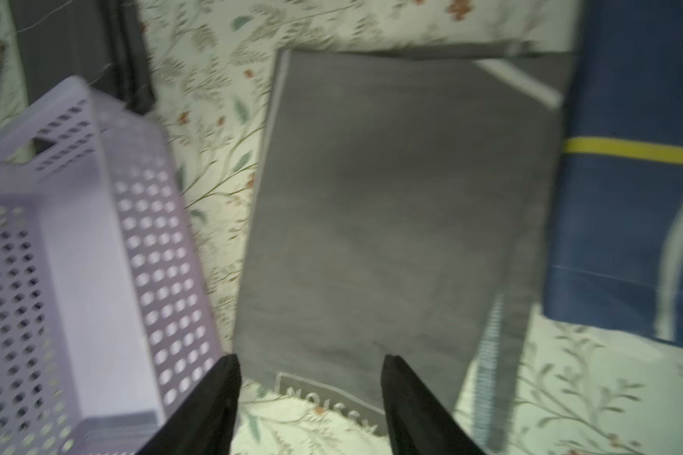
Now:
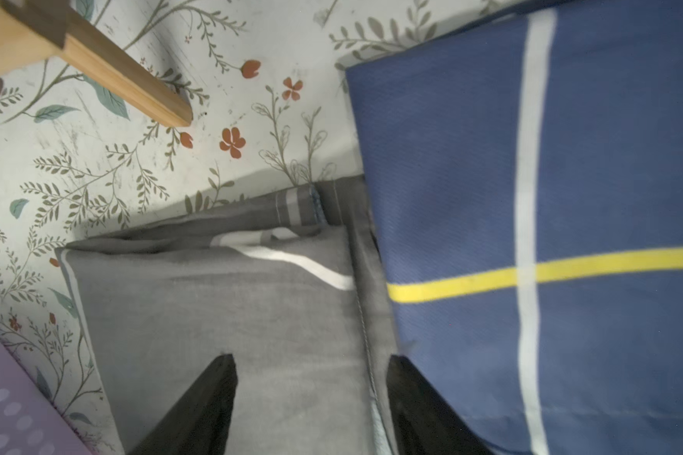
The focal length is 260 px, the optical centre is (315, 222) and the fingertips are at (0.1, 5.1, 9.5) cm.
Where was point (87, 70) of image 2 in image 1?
out of view
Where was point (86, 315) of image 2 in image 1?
[281, 106]
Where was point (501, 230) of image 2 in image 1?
out of view
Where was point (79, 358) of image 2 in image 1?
[227, 161]
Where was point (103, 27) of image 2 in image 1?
out of view
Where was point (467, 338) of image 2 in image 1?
[633, 201]
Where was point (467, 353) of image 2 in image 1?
[627, 214]
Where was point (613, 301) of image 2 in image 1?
out of view
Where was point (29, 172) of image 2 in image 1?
out of view
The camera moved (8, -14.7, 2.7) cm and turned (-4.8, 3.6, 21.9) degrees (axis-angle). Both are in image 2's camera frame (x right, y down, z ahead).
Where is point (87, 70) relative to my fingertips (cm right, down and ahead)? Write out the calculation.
In image 1: out of view, so can't triangulate
Estimated depth ≈ 10.7 cm
Right of the camera ≈ -9.4 cm
Down from the camera ≈ -5.9 cm
Offset = (right, down, depth) - fingertips = (-9.4, -5.9, 10.7) - (0.1, 5.1, 9.5) = (-9.5, -11.0, 1.2) cm
If I closed now, would that point be between the fingertips? no
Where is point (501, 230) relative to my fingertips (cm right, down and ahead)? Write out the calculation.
In image 1: out of view, so can't triangulate
Estimated depth ≈ 11.9 cm
Right of the camera = (x - centre x) · depth / focal length = (501 - 315) · 11.9 / 260 = 8.5 cm
Down from the camera = (y - centre y) · depth / focal length = (230 - 222) · 11.9 / 260 = 0.4 cm
Offset = (right, down, depth) - fingertips = (8.5, 0.4, 11.9) - (0.1, 5.1, 9.5) = (8.4, -4.7, 2.4) cm
If I closed now, would that point be between the fingertips? no
